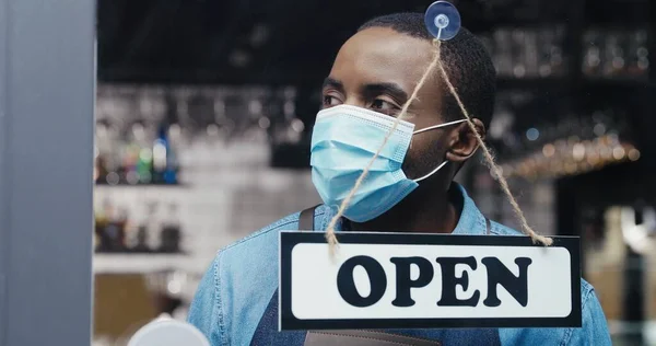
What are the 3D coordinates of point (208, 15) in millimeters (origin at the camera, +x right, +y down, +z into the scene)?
(-430, -564, 3141)

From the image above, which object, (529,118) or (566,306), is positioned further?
(529,118)

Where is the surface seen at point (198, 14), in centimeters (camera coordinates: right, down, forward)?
(-46, -57, 313)

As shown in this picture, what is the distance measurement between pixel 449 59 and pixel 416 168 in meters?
0.17

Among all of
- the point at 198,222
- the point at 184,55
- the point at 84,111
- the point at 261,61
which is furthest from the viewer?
the point at 198,222

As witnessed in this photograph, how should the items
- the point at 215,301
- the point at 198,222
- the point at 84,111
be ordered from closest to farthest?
the point at 84,111, the point at 215,301, the point at 198,222

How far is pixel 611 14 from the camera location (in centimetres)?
318

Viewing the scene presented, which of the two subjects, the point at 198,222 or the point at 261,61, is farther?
the point at 198,222

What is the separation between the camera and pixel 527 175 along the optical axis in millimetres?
4918

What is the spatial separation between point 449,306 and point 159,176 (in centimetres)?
436

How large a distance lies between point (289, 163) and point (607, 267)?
247 cm

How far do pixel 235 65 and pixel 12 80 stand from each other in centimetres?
312

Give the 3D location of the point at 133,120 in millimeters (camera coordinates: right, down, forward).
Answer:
(-1065, -285, 4793)

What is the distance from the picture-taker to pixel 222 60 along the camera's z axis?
4.38m

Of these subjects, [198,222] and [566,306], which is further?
[198,222]

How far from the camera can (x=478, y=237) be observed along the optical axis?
1.13 metres

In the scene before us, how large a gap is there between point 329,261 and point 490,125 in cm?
44

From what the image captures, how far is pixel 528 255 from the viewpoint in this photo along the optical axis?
1.16 metres

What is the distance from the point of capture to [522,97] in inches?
106

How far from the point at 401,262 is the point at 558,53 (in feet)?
4.15

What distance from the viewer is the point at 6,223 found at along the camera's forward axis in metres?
1.04

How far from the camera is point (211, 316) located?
1.33 m

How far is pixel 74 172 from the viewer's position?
1045mm
